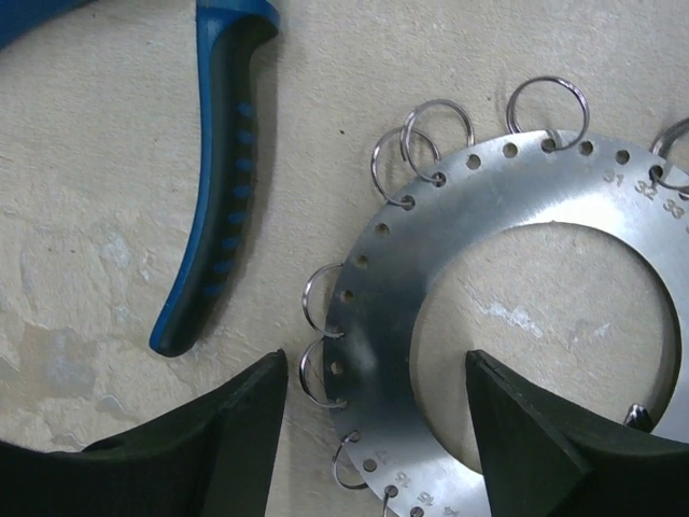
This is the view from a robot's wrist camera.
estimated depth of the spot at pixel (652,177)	13.5 centimetres
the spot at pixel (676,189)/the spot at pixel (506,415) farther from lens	the spot at pixel (676,189)
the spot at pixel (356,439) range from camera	15.3 centimetres
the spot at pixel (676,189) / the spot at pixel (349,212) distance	10.1 centimetres
